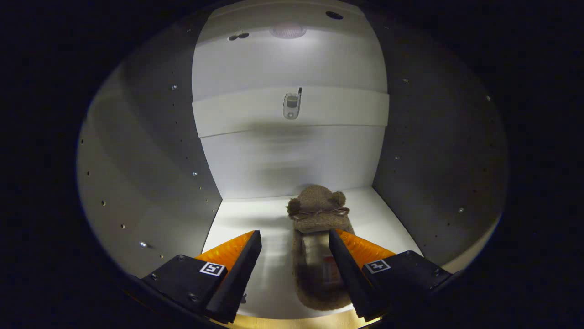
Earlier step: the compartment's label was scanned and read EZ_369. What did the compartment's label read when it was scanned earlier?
The label read EZ_369.

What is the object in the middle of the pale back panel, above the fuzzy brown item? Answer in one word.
Phone

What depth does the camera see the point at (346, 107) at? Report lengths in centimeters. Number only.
21.0

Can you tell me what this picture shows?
A fisheye view shows two black and orange gripper fingers reaching into a white compartment with grey side walls, where a fuzzy brown item lies on the floor.

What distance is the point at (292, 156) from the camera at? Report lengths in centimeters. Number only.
25.2

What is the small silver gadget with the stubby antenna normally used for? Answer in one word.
Calling

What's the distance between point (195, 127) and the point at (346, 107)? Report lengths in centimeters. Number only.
25.3

